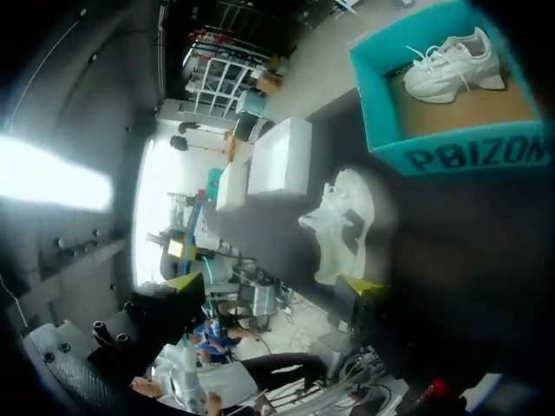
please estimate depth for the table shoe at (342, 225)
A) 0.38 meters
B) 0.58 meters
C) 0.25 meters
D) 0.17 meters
A) 0.38 meters
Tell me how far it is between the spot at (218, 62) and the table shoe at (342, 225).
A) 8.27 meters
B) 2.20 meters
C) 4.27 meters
C) 4.27 meters
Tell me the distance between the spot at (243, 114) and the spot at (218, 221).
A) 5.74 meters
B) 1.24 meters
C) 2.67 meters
B) 1.24 meters
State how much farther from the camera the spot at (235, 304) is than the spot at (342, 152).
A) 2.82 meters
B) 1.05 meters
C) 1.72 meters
C) 1.72 meters
